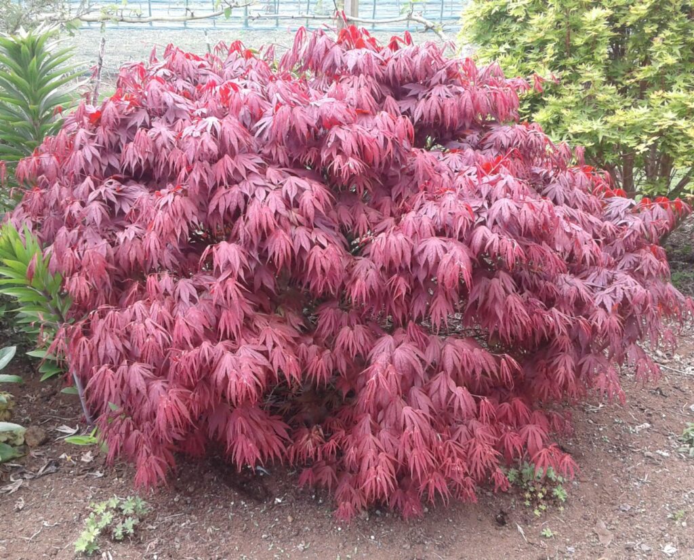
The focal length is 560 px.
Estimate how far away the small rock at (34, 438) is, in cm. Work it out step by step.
Edge pixels: (24, 436), (48, 436)
Physical size ≈ 13.1 cm
Size in the image = 48 − 24 = 24 px
Distance = focal length × physical size / size in the image = 560 × 13.1 / 24 = 305.7 cm
